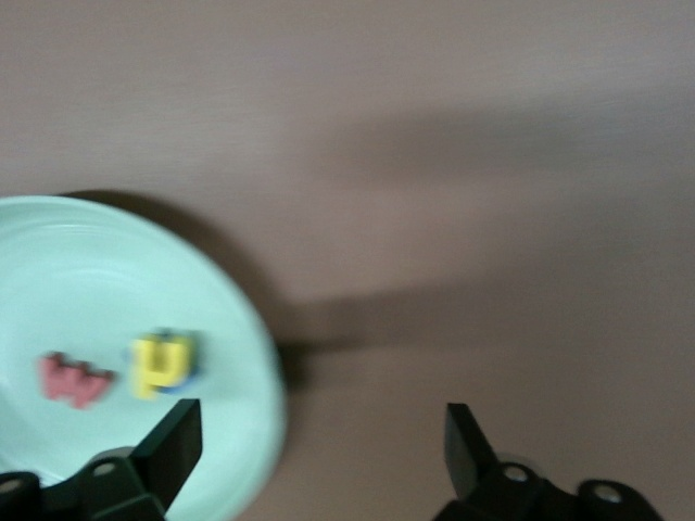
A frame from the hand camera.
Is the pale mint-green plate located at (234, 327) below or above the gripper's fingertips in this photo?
above
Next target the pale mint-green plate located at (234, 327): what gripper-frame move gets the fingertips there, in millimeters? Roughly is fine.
left by 48, then up by 28, then forward by 46
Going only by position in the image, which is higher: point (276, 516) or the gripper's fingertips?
the gripper's fingertips
